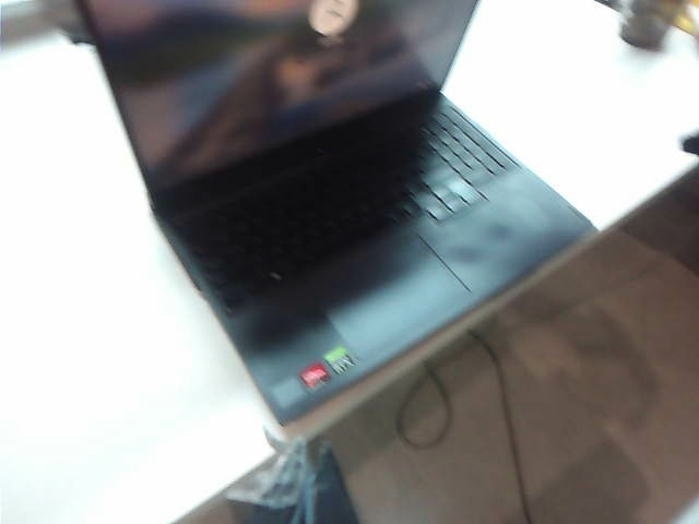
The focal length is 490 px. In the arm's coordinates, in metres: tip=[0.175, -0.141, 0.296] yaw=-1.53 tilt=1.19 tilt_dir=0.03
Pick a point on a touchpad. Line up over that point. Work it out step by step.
Touchpad: pixel (397, 294)
Going straight down, the gripper lands: below the picture
Gap right in the picture ≈ 0.048 m
Gap up in the picture ≈ 0.219 m
Picture right, in the arm's axes = (cos(yaw), sin(yaw)) = (cos(-1.53), sin(-1.53)) = (0.041, -0.999)
Picture up, in the arm's axes = (-sin(yaw), cos(yaw)) = (0.999, 0.041)
Move = gap right × picture right + gap up × picture up = 0.048 × (0.041, -0.999) + 0.219 × (0.999, 0.041) = (0.221, -0.039) m
New position = tip + move = (0.175, -0.141) + (0.221, -0.039) = (0.396, -0.180) m
Distance to move = √(0.221² + (-0.039)²) = 0.224 m
Lined up to begin with (within 0.02 m)? 0.224 ≥ 0.02, so no
